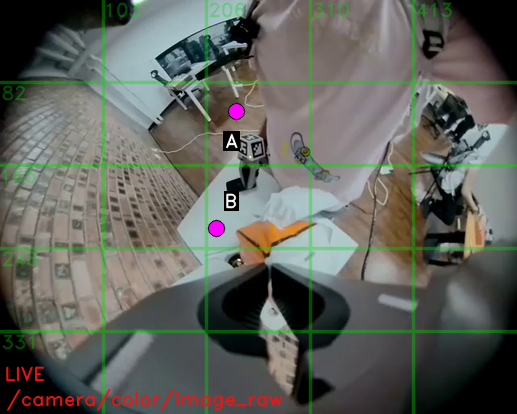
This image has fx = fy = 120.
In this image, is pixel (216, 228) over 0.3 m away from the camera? yes
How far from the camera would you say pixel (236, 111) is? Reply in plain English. The estimated depth of pixel (236, 111) from the camera is 1.923 m.
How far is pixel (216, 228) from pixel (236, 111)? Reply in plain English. Measured point to point, pixel (216, 228) and pixel (236, 111) are 2.291 m apart.
